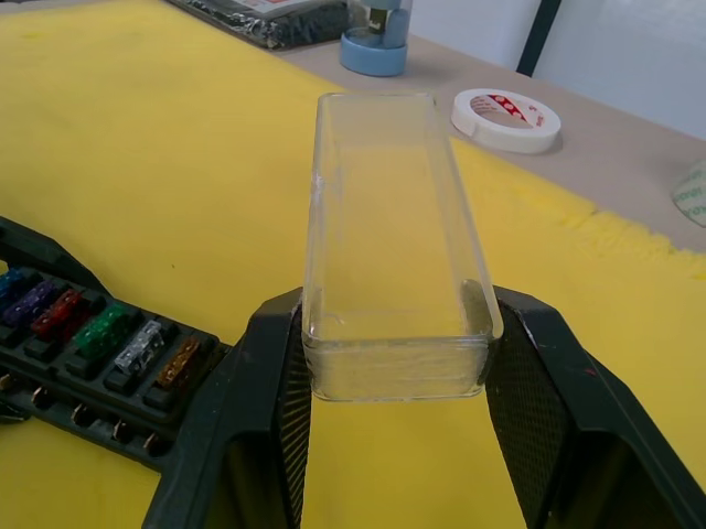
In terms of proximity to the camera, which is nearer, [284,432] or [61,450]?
[284,432]

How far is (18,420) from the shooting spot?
157 mm

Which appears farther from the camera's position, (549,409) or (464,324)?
(464,324)

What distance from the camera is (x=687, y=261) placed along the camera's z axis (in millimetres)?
268

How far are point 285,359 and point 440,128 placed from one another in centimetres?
8.5

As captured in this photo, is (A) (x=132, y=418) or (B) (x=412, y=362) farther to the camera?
(A) (x=132, y=418)

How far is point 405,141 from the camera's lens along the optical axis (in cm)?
12.9

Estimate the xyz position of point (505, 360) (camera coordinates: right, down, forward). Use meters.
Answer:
(0.027, 0.018, 0.079)

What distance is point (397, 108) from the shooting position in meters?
0.129

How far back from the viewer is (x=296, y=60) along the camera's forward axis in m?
0.509

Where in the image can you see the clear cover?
[394, 236]

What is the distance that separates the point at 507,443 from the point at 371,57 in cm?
48.7

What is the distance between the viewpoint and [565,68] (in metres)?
0.865

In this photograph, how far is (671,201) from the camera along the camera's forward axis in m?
0.375

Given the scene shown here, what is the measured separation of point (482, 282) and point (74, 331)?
5.91 inches

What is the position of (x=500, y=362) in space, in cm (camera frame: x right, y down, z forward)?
(2.7, 1.9, 8.2)

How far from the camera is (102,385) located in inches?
5.75

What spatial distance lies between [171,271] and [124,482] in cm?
9.7
